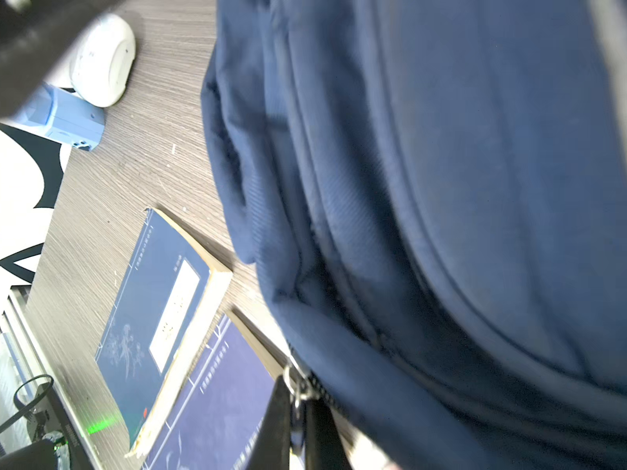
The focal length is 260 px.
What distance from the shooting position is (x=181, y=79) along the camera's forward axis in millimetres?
283

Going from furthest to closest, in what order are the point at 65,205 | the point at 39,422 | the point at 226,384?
the point at 65,205 > the point at 39,422 > the point at 226,384

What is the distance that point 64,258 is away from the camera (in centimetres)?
36.7

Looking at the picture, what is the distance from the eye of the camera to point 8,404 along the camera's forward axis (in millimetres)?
394

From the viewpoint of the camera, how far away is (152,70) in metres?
0.309

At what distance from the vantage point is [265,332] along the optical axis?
206 mm

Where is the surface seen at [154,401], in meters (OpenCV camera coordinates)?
(-0.143, 0.140, 0.228)

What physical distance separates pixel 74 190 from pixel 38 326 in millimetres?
210

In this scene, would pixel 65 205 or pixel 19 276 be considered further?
pixel 19 276

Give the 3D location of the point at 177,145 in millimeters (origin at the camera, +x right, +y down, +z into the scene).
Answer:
(-146, -89, 275)

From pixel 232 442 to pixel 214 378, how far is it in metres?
0.045

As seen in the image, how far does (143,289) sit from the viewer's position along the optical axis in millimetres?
262

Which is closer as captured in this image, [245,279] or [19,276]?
[245,279]

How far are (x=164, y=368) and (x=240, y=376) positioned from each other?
0.271ft

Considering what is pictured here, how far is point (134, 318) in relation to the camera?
0.870 ft

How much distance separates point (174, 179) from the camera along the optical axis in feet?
0.894

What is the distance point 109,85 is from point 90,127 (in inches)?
2.50
